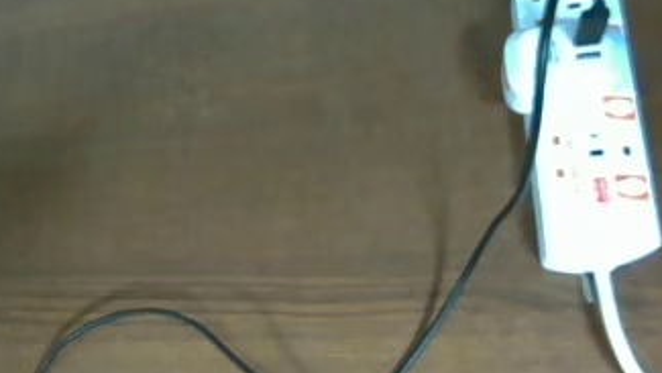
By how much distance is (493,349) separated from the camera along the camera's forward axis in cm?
44.3

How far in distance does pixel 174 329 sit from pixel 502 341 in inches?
8.73

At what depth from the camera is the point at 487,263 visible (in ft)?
1.522

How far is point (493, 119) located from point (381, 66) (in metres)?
0.091

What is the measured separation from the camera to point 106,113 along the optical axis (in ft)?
1.767

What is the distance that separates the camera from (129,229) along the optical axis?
1.635 feet

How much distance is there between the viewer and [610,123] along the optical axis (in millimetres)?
463

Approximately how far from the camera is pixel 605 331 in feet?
1.448

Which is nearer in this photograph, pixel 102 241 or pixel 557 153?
pixel 557 153

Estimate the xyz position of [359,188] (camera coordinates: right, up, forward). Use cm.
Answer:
(1.8, -0.2, 49.2)

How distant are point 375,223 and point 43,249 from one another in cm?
26.1

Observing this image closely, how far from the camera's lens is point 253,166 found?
506mm

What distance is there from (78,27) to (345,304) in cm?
34.5

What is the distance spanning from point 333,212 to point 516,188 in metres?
0.125

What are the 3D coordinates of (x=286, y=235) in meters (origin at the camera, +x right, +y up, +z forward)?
(-0.034, -0.036, 0.484)

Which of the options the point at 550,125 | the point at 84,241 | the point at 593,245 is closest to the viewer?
the point at 593,245

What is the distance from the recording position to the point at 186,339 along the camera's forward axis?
1.519 ft

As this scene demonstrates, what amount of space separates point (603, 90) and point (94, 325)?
0.387m

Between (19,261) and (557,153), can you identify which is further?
(19,261)

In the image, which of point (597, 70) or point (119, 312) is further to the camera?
point (119, 312)

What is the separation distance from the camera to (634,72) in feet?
1.646

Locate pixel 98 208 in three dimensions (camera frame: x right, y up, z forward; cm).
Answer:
(-18.6, -1.8, 50.7)

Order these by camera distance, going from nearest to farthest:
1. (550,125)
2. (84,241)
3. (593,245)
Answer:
1. (593,245)
2. (550,125)
3. (84,241)
